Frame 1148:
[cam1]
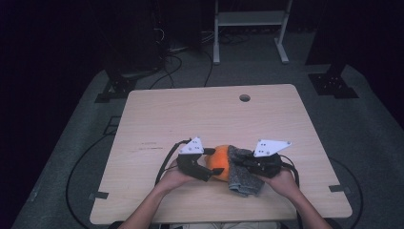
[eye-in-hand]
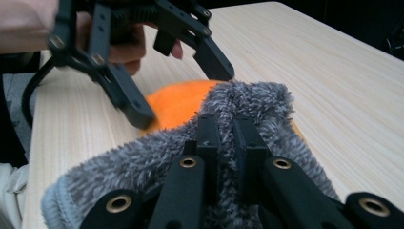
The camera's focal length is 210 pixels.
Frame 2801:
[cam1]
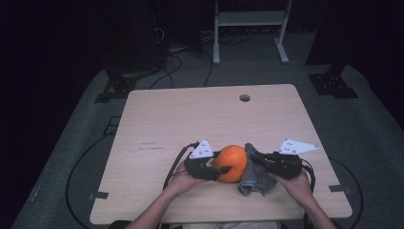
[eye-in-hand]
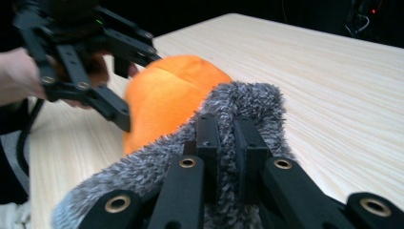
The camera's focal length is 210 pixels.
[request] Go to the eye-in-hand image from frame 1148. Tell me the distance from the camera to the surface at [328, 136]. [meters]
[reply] Depth: 0.249 m.
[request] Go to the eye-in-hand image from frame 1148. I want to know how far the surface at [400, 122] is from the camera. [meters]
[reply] Estimated at 0.271 m.
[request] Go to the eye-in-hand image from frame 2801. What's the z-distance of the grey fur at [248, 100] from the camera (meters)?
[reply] Depth: 0.118 m.
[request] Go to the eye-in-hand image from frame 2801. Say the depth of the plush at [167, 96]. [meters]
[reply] Approximately 0.145 m.
